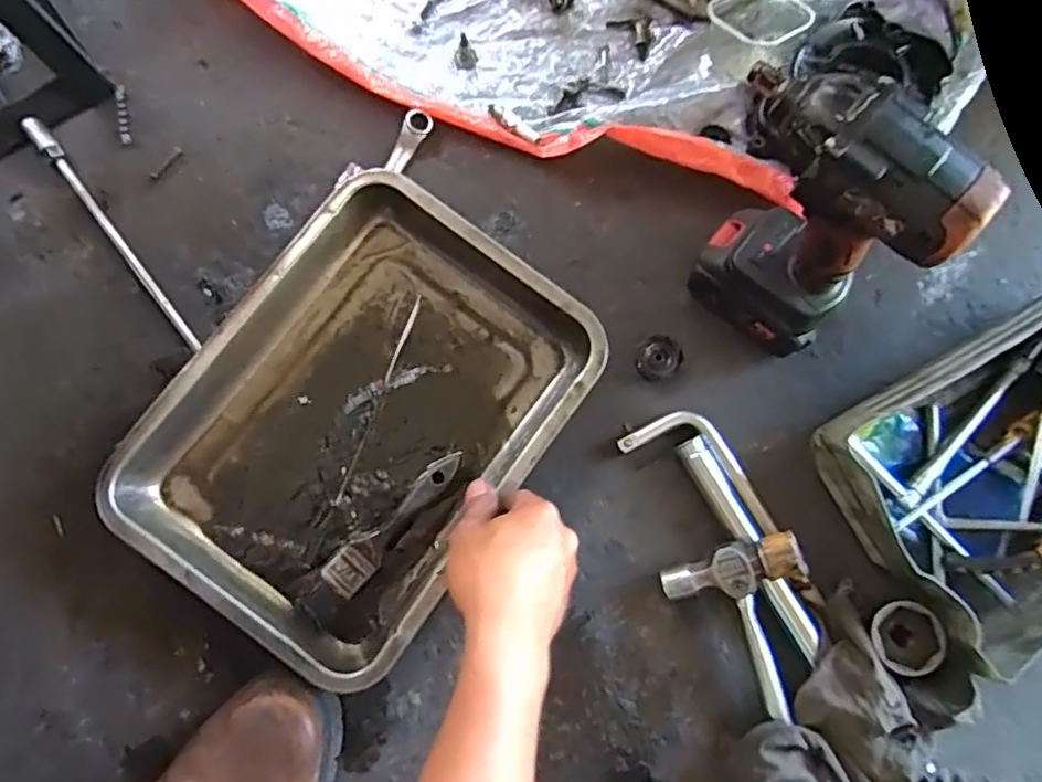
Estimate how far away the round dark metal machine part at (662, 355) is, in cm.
56.7
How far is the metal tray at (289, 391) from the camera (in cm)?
53.7
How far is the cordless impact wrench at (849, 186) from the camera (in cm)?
46.6
